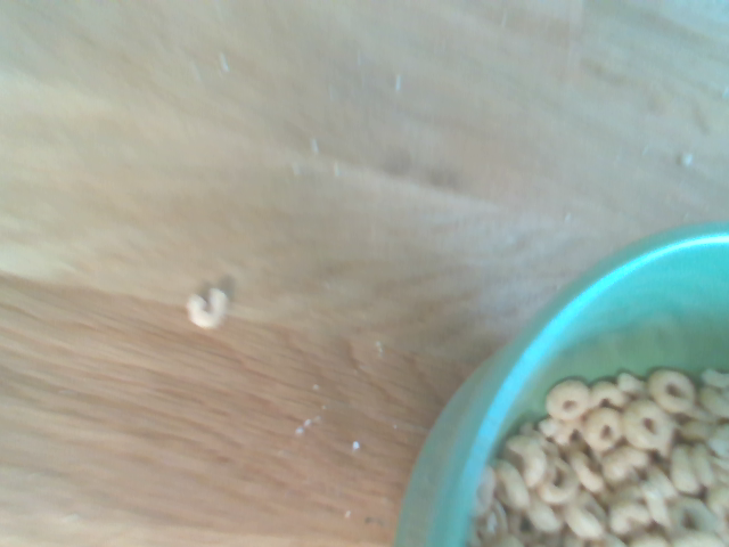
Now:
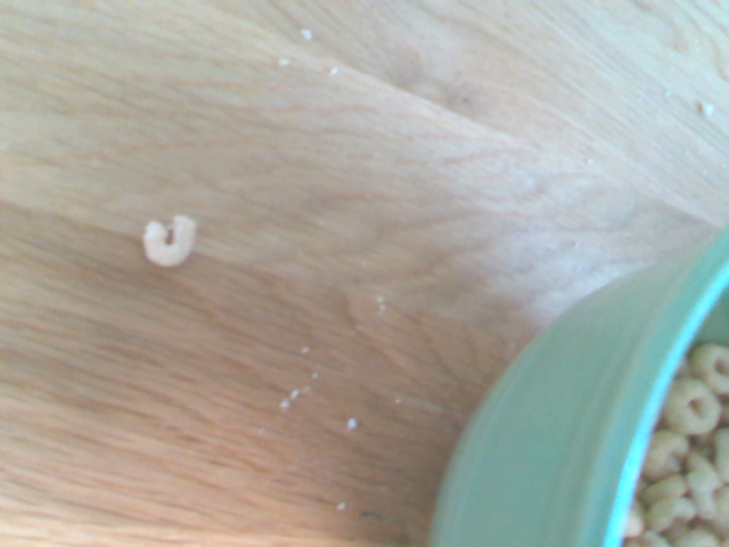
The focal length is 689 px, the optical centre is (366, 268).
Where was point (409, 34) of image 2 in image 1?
[397, 132]
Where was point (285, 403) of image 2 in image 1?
[300, 430]
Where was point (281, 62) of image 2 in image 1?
[294, 170]
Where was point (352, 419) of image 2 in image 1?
[356, 442]
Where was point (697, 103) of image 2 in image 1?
[676, 155]
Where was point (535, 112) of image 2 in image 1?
[514, 182]
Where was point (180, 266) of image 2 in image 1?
[216, 326]
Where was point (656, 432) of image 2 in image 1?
[620, 450]
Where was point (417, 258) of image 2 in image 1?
[409, 310]
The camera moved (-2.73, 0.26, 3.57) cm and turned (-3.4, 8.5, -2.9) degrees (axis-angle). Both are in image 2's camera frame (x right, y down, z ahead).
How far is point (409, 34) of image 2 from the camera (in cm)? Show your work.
In image 1: (397, 132)
Lens distortion: small
Without the rotation = (397, 132) rotated by (3.4, -8.5, 2.9) degrees = (302, 88)
Parallax in x = 302 - 409 = -107 px
Pixels from centre = 302 - 366 = -64 px
Depth = (focal length × move right - pixels from centre × move ahead) / parallax = (689 × (-2.73) - (-64) × 3.57) / (-107) = (-1880.97 - (-228.48)) / (-107) = -1652.49 / (-107) = 15.4 cm
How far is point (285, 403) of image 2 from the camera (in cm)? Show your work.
In image 1: (300, 430)
Lens distortion: small
Without the rotation = (300, 430) rotated by (3.4, -8.5, 2.9) degrees = (189, 385)
Parallax in x = 189 - 285 = -96 px
Pixels from centre = 189 - 366 = -177 px
Depth = (focal length × move right - pixels from centre × move ahead) / parallax = (689 × (-2.73) - (-177) × 3.57) / (-96) = (-1880.97 - (-631.89)) / (-96) = -1249.08 / (-96) = 13.0 cm
